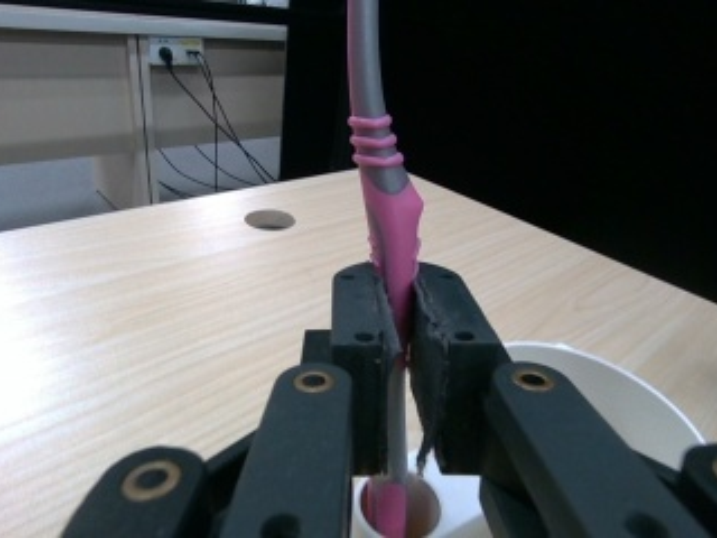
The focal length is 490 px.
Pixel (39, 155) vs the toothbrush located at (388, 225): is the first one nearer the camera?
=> Nope.
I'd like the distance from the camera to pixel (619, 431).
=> 18.0 centimetres.
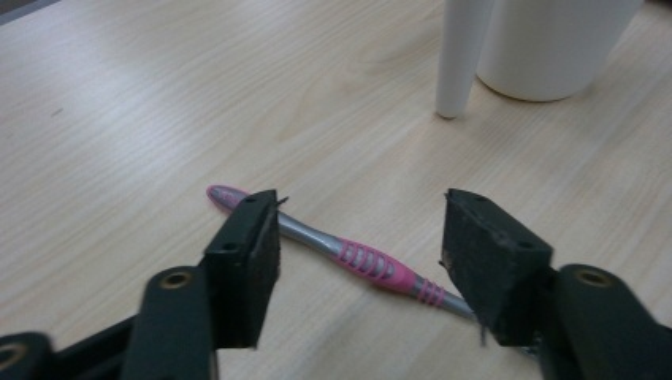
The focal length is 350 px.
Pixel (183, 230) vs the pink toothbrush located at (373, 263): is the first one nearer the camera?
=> Nope.
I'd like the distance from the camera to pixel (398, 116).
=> 20.8 centimetres.
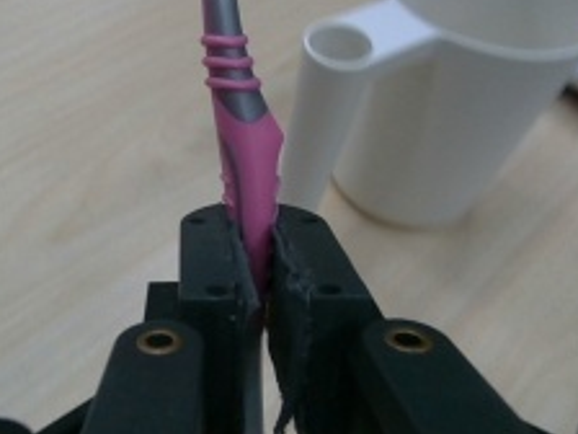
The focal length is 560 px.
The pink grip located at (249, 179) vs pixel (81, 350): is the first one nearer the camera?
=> Yep.
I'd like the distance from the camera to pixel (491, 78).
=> 19.3 centimetres.
